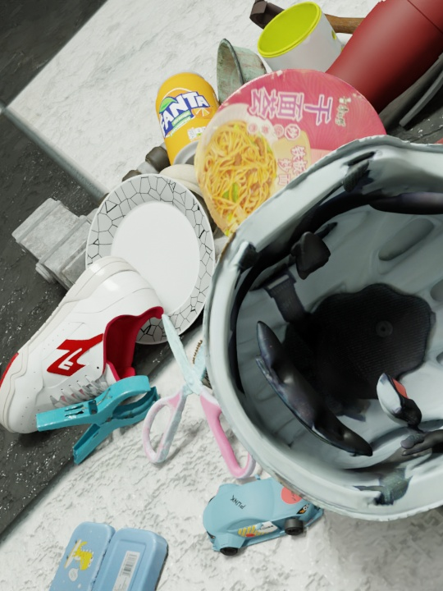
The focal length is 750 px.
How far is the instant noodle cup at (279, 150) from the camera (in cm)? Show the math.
Opposite edges: (201, 195), (359, 92)
Physical span: about 18.4 cm
Apparent span = sqrt((359 - 201)^2 + (195 - 92)^2) = 189 px
Distance = focal length * physical span / apparent span = 750 * 18.4 / 189 = 73.0 cm
